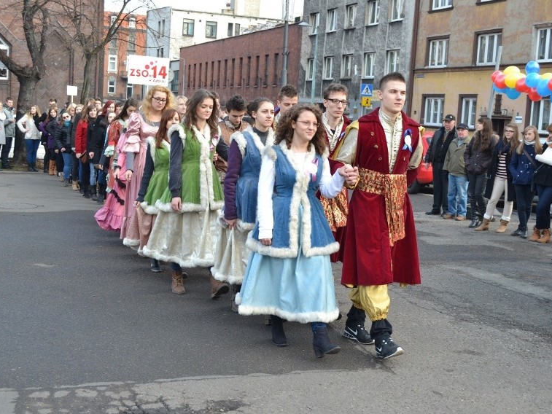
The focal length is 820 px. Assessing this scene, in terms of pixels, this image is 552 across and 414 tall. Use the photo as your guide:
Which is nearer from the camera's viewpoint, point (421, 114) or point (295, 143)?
point (295, 143)

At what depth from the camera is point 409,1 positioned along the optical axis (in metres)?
41.6

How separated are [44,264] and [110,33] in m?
20.5

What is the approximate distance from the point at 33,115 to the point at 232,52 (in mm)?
46067

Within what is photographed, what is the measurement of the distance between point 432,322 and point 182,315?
88.6 inches

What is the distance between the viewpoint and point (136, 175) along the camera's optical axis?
10.1 metres

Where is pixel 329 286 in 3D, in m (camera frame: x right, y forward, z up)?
(0.41, 6.15, -0.60)

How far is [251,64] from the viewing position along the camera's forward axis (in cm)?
6379

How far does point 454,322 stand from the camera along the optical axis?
7.43 metres

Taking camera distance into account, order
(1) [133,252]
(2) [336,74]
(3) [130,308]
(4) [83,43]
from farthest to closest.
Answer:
1. (2) [336,74]
2. (4) [83,43]
3. (1) [133,252]
4. (3) [130,308]

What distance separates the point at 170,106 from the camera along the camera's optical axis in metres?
9.32

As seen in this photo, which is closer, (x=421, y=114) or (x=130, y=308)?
(x=130, y=308)

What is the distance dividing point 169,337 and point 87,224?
709cm

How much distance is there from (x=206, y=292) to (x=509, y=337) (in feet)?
9.99

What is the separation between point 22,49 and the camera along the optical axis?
43699mm

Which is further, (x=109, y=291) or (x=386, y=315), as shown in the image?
(x=109, y=291)

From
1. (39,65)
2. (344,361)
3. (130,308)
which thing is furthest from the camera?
(39,65)

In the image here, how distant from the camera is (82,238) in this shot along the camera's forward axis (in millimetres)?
11673

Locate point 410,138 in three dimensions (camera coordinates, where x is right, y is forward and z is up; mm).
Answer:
(1034, 6247, 523)

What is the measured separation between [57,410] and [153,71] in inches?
678

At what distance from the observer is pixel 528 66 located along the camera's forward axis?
1664 cm

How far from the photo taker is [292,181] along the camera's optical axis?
620 centimetres

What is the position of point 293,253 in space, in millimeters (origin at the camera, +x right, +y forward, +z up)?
(131, 6097, -346)
